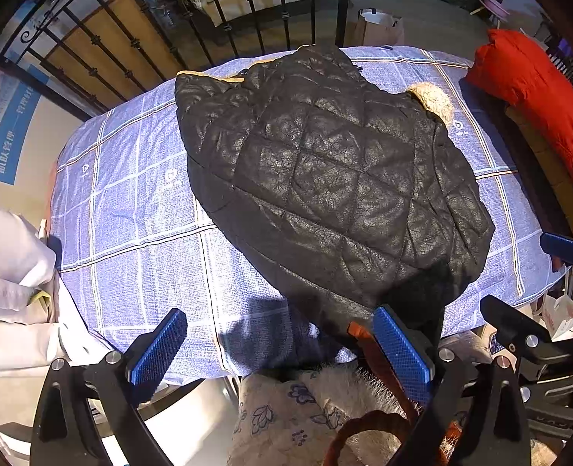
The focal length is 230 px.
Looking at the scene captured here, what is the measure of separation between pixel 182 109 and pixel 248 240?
267 millimetres

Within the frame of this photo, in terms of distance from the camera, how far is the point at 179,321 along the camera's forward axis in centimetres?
9.7

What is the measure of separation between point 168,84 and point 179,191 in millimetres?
316

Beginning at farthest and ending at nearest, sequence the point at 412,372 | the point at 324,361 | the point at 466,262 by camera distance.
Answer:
1. the point at 324,361
2. the point at 466,262
3. the point at 412,372

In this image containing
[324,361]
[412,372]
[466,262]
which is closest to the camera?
[412,372]

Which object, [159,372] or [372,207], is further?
[372,207]

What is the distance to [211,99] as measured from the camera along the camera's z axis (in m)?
0.33

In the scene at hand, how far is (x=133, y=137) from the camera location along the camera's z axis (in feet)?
1.38

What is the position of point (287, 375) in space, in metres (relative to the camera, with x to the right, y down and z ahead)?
(0.003, 0.237, 0.339)

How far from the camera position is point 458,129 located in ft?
1.15

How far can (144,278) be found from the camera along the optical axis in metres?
0.37

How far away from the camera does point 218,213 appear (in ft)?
1.03

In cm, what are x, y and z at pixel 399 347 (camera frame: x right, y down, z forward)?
(4.8, 4.7, 8.1)

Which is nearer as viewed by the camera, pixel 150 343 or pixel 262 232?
pixel 150 343

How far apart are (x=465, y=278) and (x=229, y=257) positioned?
342 mm

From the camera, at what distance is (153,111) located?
1.395 ft

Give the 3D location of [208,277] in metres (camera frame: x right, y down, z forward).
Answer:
(-0.125, 0.071, 0.357)

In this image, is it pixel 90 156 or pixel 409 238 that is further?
pixel 90 156

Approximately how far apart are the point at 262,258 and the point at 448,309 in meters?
0.32

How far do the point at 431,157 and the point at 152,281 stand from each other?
1.565 ft

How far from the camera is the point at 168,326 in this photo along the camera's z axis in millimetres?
86

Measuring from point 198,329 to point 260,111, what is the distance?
348 mm

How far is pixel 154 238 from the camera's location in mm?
376
